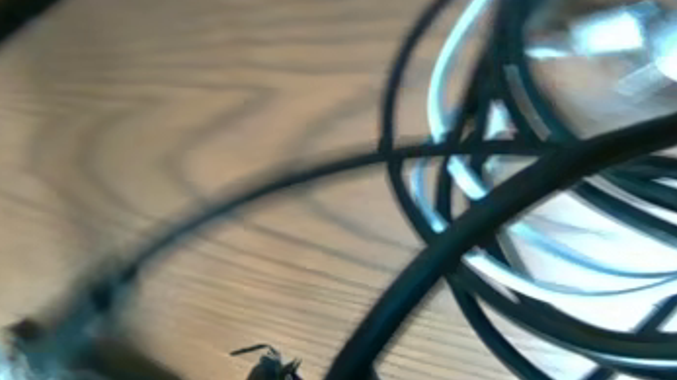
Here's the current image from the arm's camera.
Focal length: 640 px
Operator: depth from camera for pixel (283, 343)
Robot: It's roughly 34.2 centimeters from the lens.
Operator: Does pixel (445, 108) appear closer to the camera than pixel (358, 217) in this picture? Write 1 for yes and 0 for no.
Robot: 1
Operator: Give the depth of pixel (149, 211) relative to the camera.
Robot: The depth is 39.5 centimeters.
